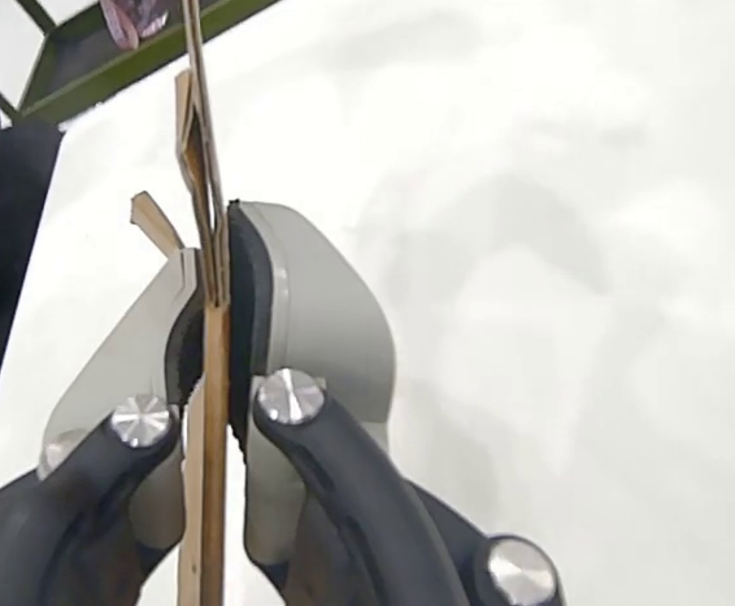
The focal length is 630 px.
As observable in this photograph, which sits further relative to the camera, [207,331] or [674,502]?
[674,502]

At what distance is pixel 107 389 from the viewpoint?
8.9cm

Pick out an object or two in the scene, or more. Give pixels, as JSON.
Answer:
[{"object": "carton", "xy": [199, 135]}]

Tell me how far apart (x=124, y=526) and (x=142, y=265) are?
0.37m

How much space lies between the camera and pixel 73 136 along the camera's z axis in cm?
55.1

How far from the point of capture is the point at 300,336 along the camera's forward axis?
9.8 centimetres

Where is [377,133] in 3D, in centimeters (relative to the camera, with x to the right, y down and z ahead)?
(0.6, -11.1, 39.6)

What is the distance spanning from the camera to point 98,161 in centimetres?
51.0

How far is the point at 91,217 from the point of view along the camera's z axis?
1.546ft

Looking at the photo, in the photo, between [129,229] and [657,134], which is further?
[129,229]

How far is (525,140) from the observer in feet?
1.14

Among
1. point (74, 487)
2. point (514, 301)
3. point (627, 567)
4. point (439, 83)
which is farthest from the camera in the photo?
point (439, 83)

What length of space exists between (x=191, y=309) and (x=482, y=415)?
201mm

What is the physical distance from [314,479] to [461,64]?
1.209ft

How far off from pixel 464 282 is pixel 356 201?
9.2 cm

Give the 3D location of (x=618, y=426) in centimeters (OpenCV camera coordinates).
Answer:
(9.6, 4.6, 26.2)

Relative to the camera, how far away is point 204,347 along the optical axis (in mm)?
110

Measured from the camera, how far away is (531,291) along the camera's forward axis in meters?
0.30
